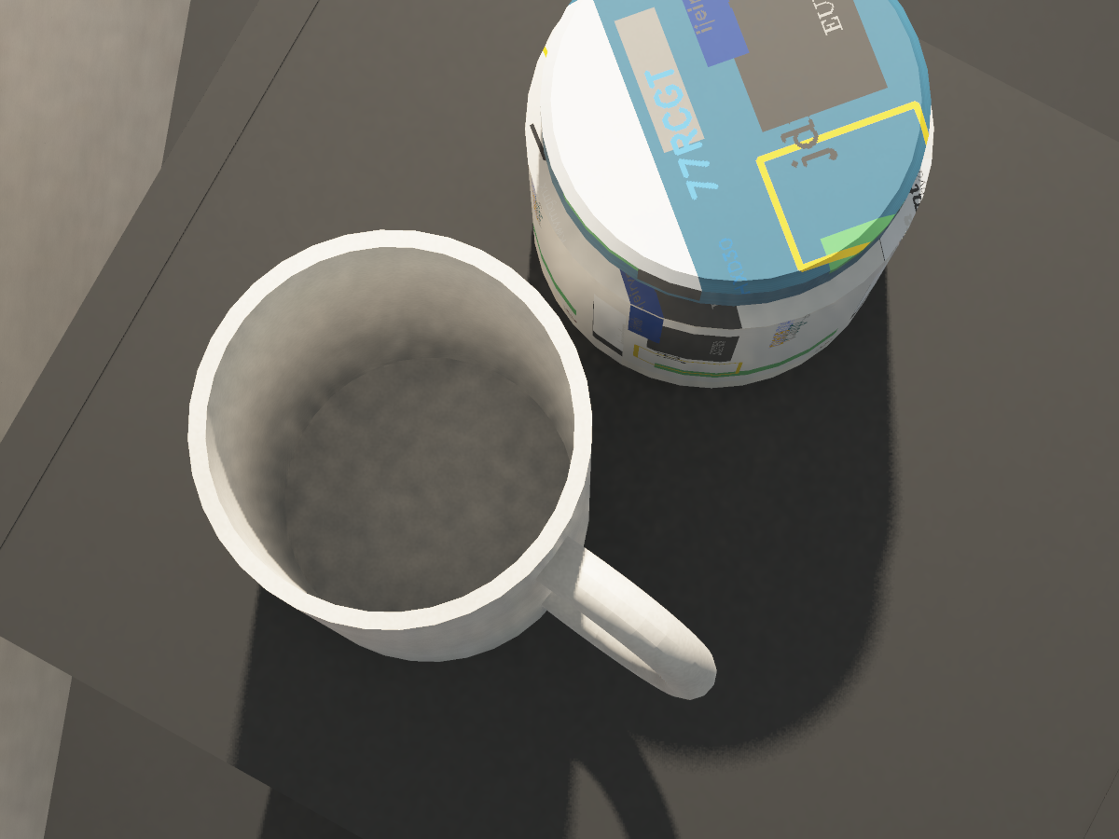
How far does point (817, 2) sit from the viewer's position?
43.8cm

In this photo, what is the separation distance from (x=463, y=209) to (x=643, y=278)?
0.100m

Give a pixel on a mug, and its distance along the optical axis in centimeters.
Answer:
(416, 458), 51.7 centimeters

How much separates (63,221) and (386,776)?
595 millimetres

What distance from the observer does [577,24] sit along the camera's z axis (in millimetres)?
437

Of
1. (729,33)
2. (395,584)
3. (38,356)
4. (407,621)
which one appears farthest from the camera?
(38,356)

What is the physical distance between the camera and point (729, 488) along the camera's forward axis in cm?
52.0

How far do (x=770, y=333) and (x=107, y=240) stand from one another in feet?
2.411

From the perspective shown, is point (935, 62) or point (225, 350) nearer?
point (225, 350)

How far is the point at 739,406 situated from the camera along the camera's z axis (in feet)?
1.715

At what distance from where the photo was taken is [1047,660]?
514 millimetres

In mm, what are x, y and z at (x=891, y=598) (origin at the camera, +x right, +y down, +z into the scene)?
(72, 39, 516)

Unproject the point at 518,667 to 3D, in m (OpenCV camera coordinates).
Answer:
(-0.009, 0.053, 0.515)

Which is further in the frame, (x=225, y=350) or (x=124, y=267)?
(x=124, y=267)

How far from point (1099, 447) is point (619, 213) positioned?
14.5 centimetres

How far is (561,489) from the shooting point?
0.516 m

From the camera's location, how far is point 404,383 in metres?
0.520

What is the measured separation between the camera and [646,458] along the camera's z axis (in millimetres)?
521
